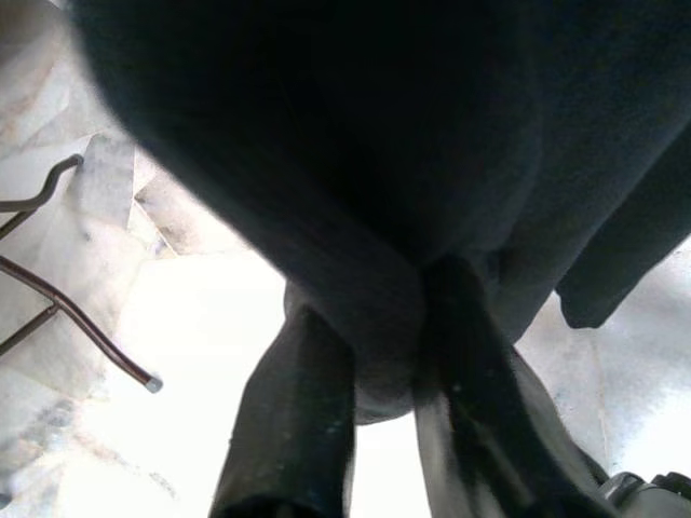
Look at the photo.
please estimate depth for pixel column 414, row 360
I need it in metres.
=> 0.067
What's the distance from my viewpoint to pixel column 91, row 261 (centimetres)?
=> 92.2
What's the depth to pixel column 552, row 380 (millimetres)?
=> 621
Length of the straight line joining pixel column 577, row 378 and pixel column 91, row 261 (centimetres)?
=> 93.9
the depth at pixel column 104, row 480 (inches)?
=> 31.0
